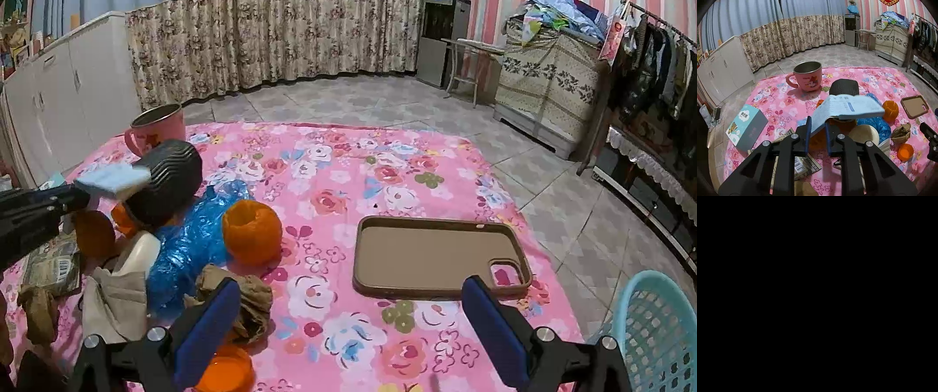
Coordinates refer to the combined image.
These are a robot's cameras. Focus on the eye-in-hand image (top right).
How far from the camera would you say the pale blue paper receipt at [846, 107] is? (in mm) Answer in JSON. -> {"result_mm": 110}
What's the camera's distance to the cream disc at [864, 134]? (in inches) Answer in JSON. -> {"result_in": 5}
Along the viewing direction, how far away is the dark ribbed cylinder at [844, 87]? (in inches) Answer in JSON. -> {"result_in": 7}
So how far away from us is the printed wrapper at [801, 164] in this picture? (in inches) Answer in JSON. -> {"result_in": 5}
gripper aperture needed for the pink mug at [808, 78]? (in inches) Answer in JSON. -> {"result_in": 4}
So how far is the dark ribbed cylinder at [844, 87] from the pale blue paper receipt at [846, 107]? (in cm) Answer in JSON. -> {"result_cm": 7}
